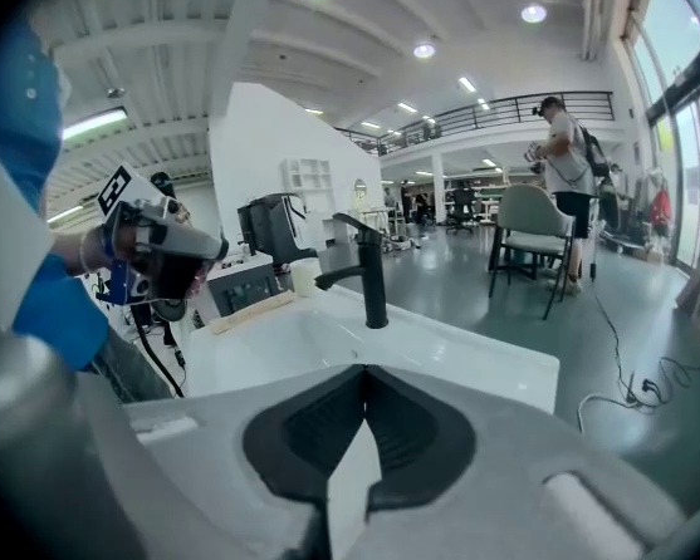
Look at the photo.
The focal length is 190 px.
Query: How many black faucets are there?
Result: one
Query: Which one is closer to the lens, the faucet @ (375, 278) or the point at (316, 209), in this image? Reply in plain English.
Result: It looks like the faucet @ (375, 278) is nearer.
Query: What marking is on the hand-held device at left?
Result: It has a black and white square marker on a flat panel.
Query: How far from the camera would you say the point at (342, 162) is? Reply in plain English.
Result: About 408 centimeters.
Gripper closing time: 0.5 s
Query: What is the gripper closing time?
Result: 0.5 s
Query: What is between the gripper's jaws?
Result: a thin, pale, flat piece
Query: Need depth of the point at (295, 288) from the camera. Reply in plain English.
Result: About 53 centimeters.
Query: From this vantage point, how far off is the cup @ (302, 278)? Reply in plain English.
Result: Approximately 51 centimeters.
